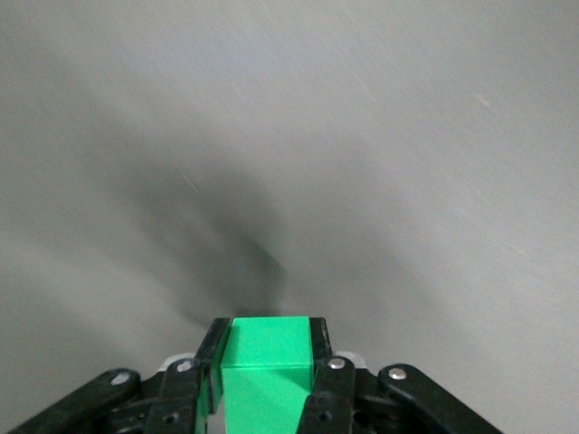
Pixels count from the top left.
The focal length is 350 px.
(1) In this picture, how far from the camera is the green cube near <269, 357>?
Solution: Approx. 12.8 centimetres
(2) Depth-wise, which is further back, pixel <188, 382> or pixel <453, 284>?
Solution: Pixel <453, 284>
(3) For the log: distance between the green cube near <269, 357> and pixel <310, 144>?
Solution: Approx. 9.0 centimetres
(4) please estimate depth for pixel <372, 365>
Solution: Approx. 19.8 centimetres
